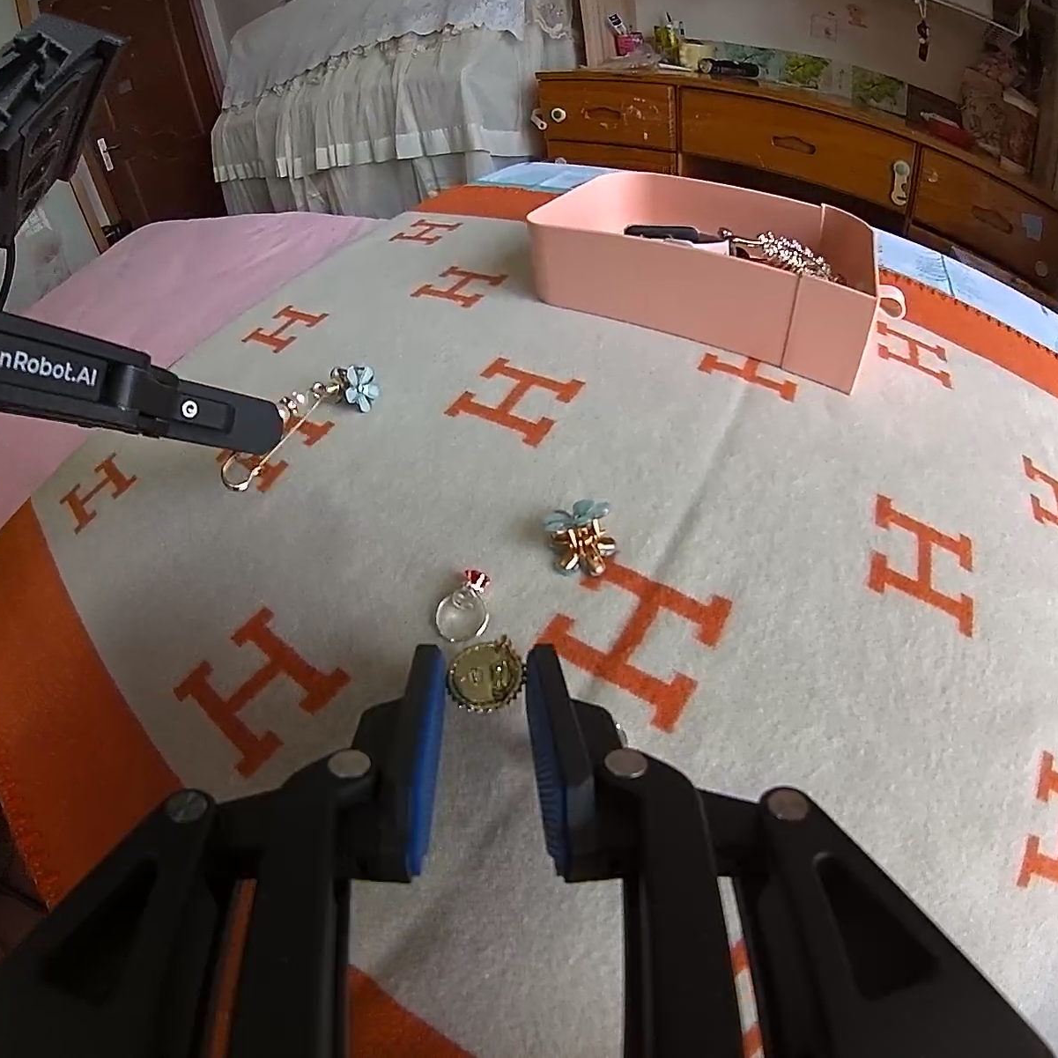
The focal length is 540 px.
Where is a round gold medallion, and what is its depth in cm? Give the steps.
Position in the image: (489, 674)
Opposite edges: (476, 644), (495, 709)
Size in pixels = sqrt((495 - 476)^2 + (709 - 644)^2) = 68 px
True size ≈ 1.6 cm
Depth = focal length * true size / size in pixels = 540 * 1.6 / 68 = 12.7 cm
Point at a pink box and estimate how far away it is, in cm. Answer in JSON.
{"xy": [802, 324], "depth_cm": 18.8}
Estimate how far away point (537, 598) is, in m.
0.156
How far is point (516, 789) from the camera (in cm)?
12.1
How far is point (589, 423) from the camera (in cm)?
20.1
